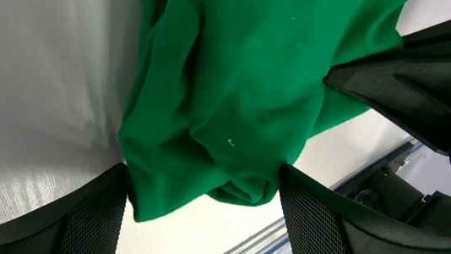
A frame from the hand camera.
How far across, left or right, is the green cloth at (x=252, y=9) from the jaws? right by 0.6 inches
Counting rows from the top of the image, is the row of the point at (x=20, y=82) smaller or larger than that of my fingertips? smaller
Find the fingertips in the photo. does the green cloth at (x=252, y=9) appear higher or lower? higher
